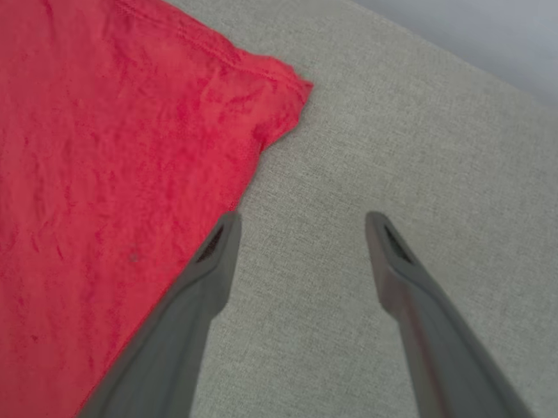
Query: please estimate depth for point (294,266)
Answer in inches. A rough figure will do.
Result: 8 inches from the camera.
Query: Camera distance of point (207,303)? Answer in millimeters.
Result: Point (207,303) sits about 83 millimeters away.
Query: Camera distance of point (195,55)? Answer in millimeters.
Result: Roughly 224 millimeters from the viewpoint.
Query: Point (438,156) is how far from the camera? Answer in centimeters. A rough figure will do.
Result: Approximately 23 centimeters.
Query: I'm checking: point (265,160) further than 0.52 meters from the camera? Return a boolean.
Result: False
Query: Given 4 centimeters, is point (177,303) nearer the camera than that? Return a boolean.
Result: False
